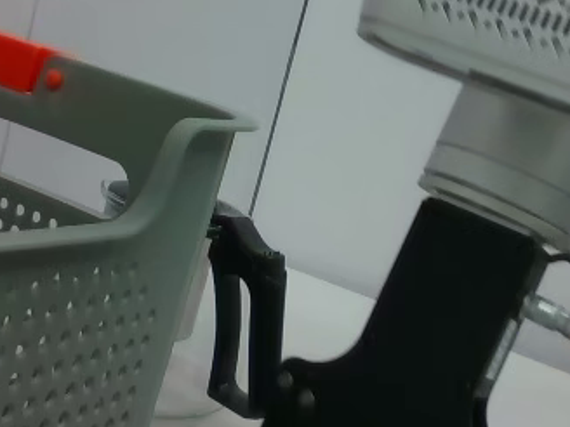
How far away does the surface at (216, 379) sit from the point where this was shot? ~23.3 in
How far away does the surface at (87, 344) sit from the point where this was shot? ~14.0 in
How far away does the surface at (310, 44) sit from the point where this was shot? ~39.2 in
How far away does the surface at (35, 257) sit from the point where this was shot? ~12.2 in
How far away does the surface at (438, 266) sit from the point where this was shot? ~14.4 in
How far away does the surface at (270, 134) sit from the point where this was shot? ~40.0 in
